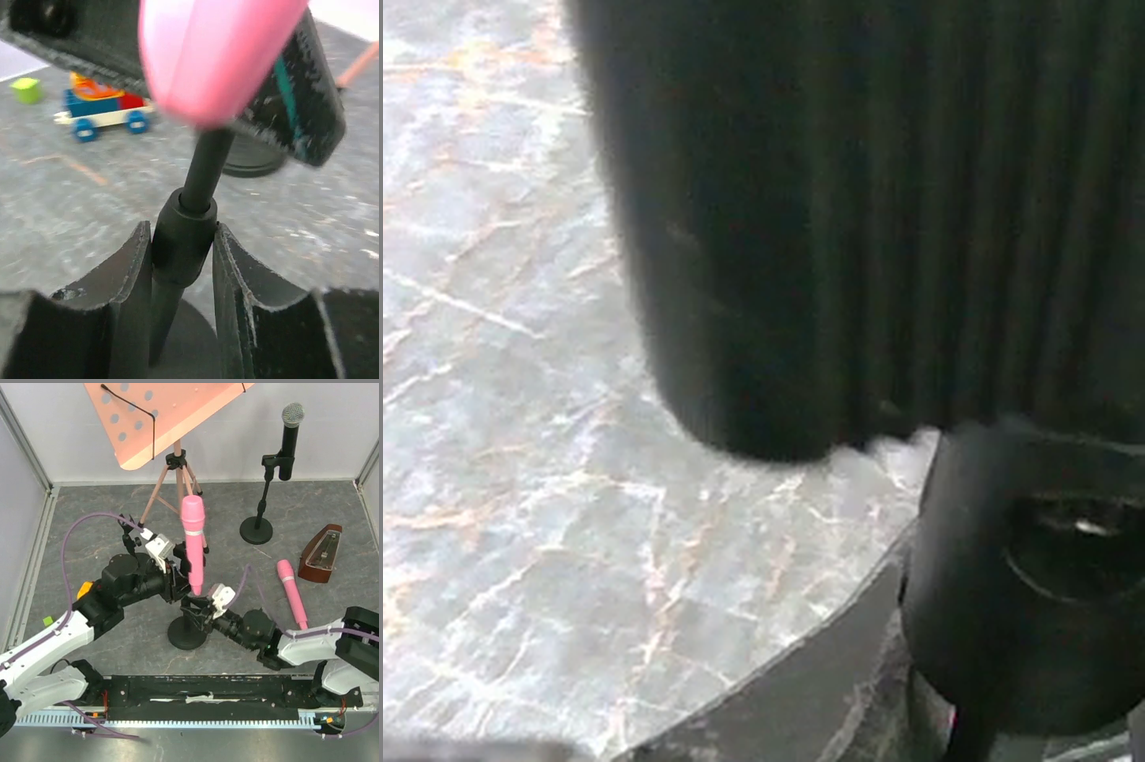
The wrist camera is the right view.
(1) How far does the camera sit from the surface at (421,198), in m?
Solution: Looks like 0.391 m.
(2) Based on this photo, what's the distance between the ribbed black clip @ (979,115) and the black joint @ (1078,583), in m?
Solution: That's roughly 0.047 m.
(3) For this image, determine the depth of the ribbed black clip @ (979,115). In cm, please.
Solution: 5.2 cm from the camera.
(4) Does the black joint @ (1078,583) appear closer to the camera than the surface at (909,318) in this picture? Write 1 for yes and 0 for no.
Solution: 0
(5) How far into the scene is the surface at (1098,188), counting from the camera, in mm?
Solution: Its depth is about 54 mm.
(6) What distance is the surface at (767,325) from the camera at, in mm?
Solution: Depth: 61 mm.
